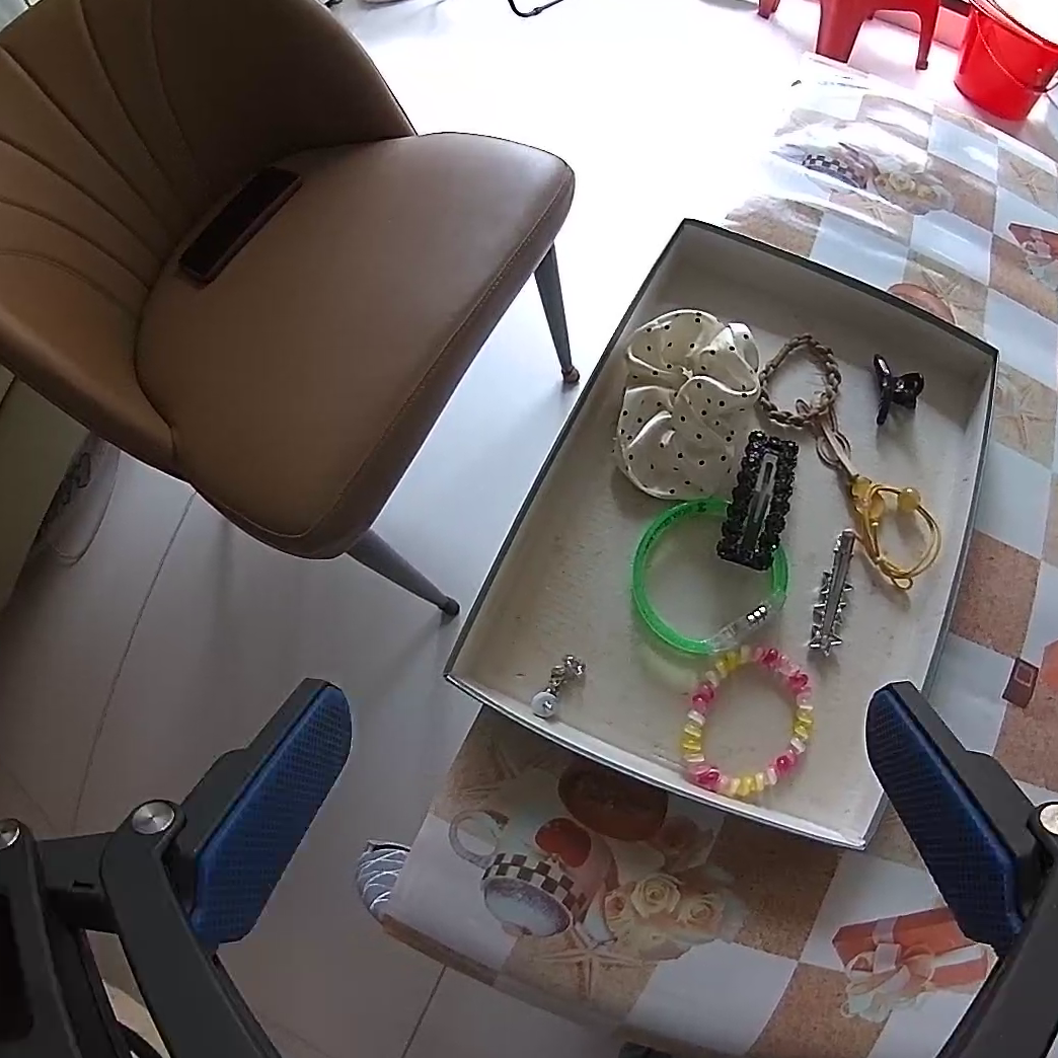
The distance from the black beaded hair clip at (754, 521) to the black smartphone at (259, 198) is 66 centimeters.
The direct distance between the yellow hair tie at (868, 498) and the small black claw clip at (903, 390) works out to 7 centimeters.
